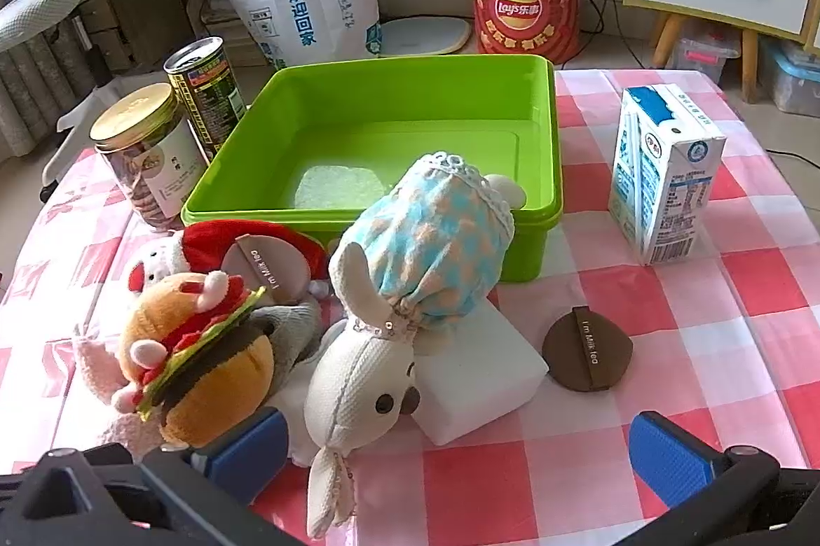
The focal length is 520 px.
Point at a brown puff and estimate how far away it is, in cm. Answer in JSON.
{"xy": [588, 351], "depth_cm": 29.2}
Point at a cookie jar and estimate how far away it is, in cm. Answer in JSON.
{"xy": [146, 158], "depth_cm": 35.6}
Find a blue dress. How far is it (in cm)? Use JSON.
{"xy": [413, 263], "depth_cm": 21.3}
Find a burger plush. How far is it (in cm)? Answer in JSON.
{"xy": [202, 361], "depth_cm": 19.8}
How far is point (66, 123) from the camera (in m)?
1.10
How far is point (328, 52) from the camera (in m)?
1.08
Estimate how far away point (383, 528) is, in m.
0.24
